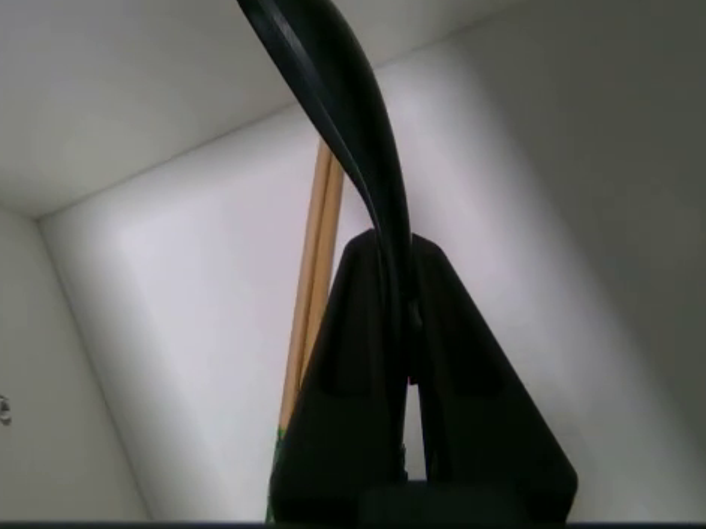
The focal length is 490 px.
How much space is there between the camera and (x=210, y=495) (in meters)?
0.211

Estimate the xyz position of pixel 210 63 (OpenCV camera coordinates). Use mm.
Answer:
(-57, -81, 196)

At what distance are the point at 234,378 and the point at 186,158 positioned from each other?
10.5 cm

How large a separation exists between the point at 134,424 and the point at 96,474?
0.086ft

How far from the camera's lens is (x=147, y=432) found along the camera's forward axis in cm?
21.8

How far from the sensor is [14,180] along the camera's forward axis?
0.675 ft

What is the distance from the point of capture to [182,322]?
0.221 m

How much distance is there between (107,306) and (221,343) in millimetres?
58

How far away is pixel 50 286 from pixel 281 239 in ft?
0.348

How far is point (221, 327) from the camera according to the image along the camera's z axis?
0.716 feet

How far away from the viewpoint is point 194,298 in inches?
8.70

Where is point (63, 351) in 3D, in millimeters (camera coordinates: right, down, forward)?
(-125, 38, 211)

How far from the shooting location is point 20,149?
0.635 feet

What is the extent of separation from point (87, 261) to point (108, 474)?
0.311 feet

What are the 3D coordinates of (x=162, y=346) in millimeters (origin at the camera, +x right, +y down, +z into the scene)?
(-86, 37, 221)

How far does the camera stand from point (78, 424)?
19.9 cm

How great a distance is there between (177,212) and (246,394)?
0.293 ft

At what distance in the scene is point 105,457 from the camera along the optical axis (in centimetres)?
20.5
